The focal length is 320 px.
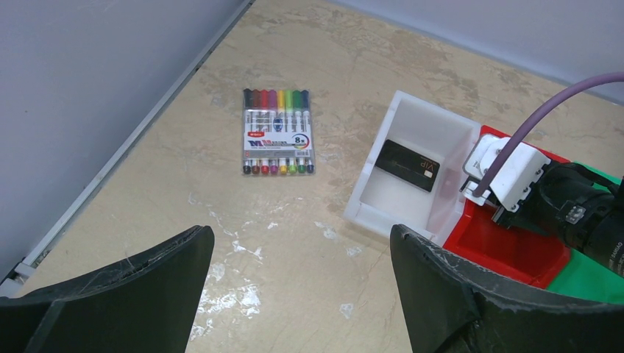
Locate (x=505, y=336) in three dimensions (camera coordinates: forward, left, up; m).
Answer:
(0.060, -0.036, -0.030)

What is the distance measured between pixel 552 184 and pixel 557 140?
0.289 meters

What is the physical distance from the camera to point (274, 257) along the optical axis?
1.245 feet

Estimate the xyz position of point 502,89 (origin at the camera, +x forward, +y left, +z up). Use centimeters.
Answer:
(56.1, -33.2, 16.1)

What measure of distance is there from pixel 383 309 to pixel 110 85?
0.449 metres

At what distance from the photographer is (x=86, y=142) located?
41.0 cm

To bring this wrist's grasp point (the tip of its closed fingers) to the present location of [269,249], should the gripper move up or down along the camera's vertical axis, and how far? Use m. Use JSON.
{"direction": "down", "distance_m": 0.060}

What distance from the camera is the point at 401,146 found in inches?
18.54

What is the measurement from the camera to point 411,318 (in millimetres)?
117

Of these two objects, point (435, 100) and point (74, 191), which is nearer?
point (74, 191)

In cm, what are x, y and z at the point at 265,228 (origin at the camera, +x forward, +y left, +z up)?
(39.5, 6.4, -6.1)

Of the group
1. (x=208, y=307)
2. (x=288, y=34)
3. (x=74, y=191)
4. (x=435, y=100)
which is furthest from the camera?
(x=288, y=34)

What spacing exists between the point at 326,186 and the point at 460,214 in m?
0.171

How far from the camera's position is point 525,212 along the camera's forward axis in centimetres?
31.4

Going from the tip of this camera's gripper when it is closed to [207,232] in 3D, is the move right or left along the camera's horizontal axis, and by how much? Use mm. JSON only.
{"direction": "left", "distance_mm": 41}

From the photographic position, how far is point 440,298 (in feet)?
0.297

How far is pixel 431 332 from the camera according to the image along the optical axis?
9.8 centimetres

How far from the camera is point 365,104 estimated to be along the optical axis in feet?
1.669

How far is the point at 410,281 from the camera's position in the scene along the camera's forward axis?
11.9 centimetres

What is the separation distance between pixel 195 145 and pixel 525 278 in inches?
17.53

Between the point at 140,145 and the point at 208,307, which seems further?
the point at 140,145

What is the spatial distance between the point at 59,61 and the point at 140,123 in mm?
133

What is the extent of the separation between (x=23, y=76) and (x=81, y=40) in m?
0.074

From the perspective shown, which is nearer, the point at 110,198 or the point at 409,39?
the point at 110,198

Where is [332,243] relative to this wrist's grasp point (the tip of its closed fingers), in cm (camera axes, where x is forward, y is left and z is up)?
(24.7, -2.7, -5.5)

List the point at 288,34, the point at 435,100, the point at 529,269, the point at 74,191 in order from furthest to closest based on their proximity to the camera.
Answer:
1. the point at 288,34
2. the point at 435,100
3. the point at 74,191
4. the point at 529,269

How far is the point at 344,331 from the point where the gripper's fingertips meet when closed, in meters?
0.252
